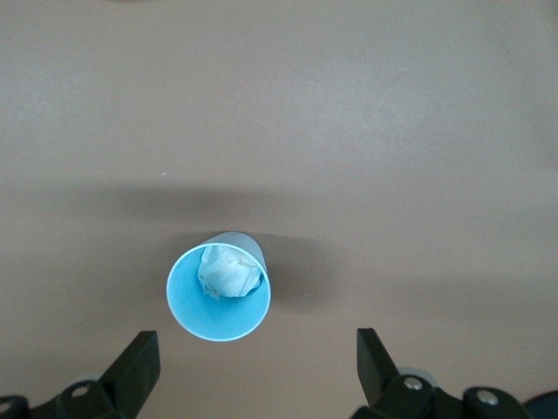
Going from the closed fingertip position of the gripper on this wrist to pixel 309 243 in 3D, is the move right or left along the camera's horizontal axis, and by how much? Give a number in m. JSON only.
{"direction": "right", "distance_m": 0.037}

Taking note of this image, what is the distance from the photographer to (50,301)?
330mm

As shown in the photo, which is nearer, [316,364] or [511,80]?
[511,80]

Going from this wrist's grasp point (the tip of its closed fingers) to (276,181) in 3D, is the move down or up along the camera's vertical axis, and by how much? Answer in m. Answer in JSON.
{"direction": "up", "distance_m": 0.087}

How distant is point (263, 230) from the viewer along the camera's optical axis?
31.5cm

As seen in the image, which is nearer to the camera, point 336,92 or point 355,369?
point 336,92

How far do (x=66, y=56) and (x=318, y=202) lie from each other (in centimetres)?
25.6

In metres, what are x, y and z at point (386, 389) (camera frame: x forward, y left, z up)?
(0.103, -0.033, -0.055)

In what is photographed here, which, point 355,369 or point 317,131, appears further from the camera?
point 355,369

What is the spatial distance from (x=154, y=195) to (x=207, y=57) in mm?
131

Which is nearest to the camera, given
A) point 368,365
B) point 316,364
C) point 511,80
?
point 368,365

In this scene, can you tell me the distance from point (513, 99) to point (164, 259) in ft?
1.140

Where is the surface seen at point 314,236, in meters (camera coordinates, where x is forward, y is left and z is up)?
(0.315, -0.031, -0.023)

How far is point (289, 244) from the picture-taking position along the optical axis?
317 millimetres

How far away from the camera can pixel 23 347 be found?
339mm

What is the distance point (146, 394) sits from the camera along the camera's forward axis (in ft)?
0.448

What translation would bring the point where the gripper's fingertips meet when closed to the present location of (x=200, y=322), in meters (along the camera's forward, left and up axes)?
(0.107, 0.054, -0.030)

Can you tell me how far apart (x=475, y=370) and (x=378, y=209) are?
0.639 feet

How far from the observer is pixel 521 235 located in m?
0.312

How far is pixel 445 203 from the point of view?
308 mm

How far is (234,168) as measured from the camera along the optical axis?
0.306 meters

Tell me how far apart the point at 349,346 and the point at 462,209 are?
0.170m

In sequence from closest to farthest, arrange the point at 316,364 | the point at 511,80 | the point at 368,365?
1. the point at 368,365
2. the point at 511,80
3. the point at 316,364

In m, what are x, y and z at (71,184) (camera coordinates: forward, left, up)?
(0.310, 0.195, 0.024)

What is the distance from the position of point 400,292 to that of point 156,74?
30.0 centimetres

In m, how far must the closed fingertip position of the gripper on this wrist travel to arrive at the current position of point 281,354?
0.192

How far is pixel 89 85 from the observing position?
0.295 meters
